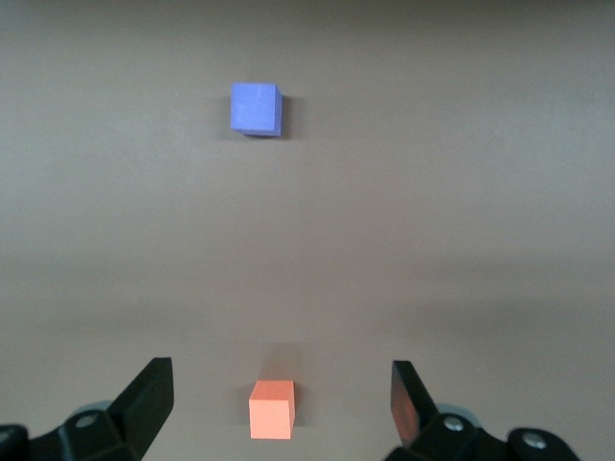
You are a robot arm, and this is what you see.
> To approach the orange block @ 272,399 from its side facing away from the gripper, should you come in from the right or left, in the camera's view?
left
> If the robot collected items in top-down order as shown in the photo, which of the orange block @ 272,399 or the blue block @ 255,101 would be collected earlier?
the blue block
